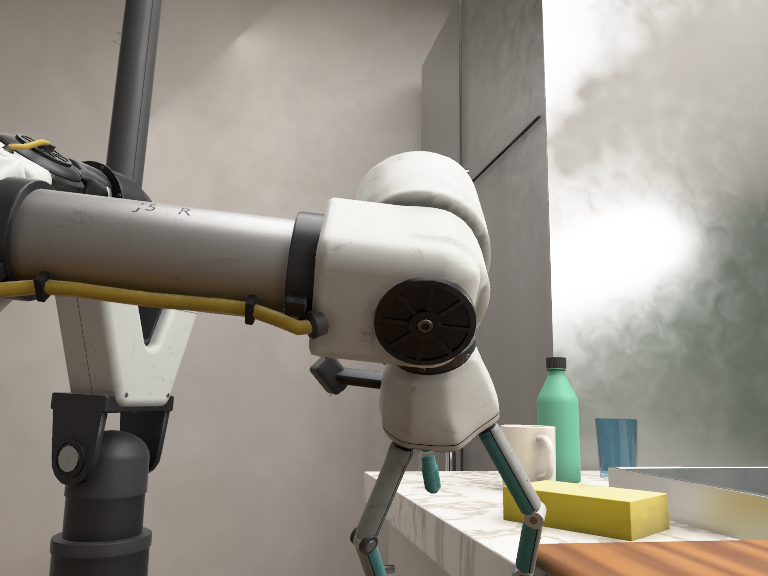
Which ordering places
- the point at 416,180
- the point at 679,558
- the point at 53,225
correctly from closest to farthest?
the point at 53,225 < the point at 416,180 < the point at 679,558

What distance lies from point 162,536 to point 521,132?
1655 mm

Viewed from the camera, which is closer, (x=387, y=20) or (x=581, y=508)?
(x=581, y=508)

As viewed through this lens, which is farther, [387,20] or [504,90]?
[387,20]

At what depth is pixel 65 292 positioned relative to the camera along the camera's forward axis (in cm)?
28.6

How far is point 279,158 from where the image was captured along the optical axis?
7.666ft

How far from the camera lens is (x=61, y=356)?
6.788 feet

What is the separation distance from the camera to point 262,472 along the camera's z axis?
7.013ft

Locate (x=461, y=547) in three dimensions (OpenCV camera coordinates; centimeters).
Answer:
(7.5, 25.0, 61.3)

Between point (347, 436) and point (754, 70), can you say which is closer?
point (754, 70)

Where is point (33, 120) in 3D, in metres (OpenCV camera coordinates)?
(-1.202, -0.574, 2.177)

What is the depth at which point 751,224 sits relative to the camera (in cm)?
139.2

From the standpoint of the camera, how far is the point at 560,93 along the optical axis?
1.347 meters

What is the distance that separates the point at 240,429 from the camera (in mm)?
2146

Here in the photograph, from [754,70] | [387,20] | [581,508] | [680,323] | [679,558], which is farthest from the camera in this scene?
[387,20]

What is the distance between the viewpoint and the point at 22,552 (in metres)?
1.952

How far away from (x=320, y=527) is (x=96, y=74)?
1.763 metres

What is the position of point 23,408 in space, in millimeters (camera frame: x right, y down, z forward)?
(-1147, 383, 2020)

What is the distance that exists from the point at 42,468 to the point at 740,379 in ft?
6.491

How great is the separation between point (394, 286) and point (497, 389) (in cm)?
127.6

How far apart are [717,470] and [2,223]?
875 mm

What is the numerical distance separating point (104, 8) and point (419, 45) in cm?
117.8

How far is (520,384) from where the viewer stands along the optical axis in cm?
138.1
